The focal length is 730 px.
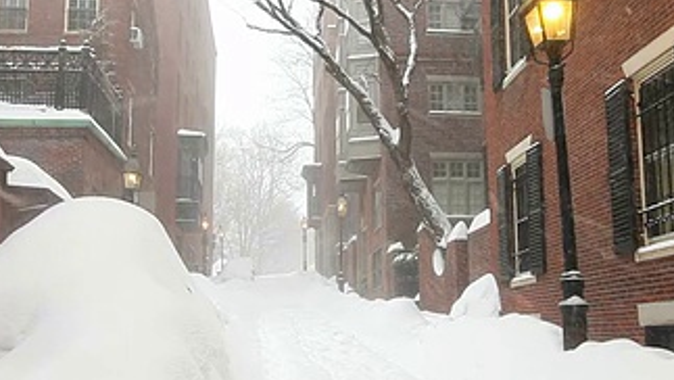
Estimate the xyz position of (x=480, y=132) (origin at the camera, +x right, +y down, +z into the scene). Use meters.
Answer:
(5.19, -2.04, 26.43)

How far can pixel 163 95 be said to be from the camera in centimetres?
3692

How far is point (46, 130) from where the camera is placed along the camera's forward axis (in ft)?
63.0

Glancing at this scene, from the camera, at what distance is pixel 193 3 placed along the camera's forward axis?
4855 cm

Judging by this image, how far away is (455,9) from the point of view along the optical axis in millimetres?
27857

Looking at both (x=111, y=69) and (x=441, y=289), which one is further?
(x=111, y=69)

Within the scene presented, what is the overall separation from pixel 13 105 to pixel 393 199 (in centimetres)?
1291

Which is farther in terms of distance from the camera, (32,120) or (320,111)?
(320,111)

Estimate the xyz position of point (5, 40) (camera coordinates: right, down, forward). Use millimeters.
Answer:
(-12023, -5370, 27224)

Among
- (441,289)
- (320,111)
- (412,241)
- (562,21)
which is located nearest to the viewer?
(562,21)

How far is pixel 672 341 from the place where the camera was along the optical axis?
7.68 meters

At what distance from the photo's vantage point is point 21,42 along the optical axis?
1072 inches

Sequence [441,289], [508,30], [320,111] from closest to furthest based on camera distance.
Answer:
[508,30], [441,289], [320,111]

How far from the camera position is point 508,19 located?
1335 centimetres

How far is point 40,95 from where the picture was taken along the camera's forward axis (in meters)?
19.9

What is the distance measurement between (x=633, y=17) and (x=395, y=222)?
1802cm

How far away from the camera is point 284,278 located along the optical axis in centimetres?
3448

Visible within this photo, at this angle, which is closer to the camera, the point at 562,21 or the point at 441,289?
the point at 562,21

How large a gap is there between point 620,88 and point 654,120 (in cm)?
63

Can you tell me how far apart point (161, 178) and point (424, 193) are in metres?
19.6

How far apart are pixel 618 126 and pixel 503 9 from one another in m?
5.49

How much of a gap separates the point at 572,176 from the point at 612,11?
2.24 metres

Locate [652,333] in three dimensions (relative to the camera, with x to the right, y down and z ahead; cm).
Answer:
(350, 159, 798)
